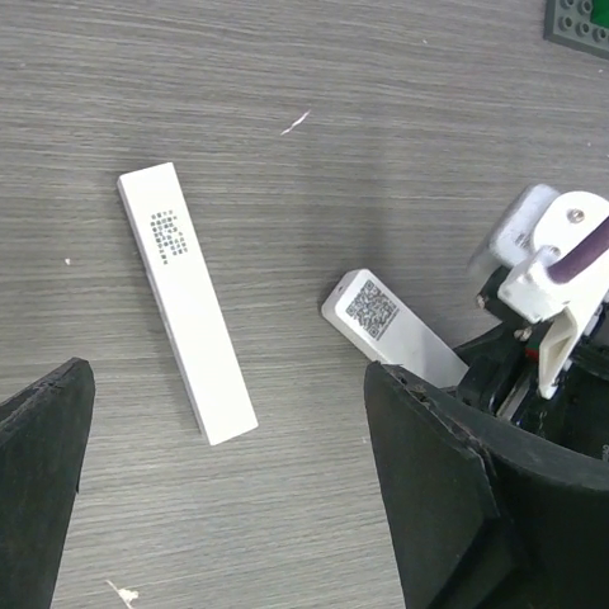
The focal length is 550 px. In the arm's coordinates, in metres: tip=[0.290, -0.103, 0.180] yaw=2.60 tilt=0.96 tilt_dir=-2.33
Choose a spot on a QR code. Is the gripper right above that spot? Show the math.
QR code: at (373, 310)
Where the gripper would land: (152, 352)
Error right in the image ≈ 0.129 m
Error up in the image ≈ 0.025 m
Image right, in the arm's axes = (cos(yaw), sin(yaw)) = (cos(2.60), sin(2.60)) = (-0.857, 0.516)
Image up, in the arm's axes = (-sin(yaw), cos(yaw)) = (-0.516, -0.857)
Move = error right * image right + error up * image up = 0.129 * (-0.857, 0.516) + 0.025 * (-0.516, -0.857) = (-0.123, 0.045) m
Target = tip + move = (0.290, -0.103) + (-0.123, 0.045) = (0.167, -0.058) m
Distance to move = sqrt((-0.123)^2 + 0.045^2) = 0.131 m
Lined up (within 0.02 m)? 0.131 >= 0.02, so no
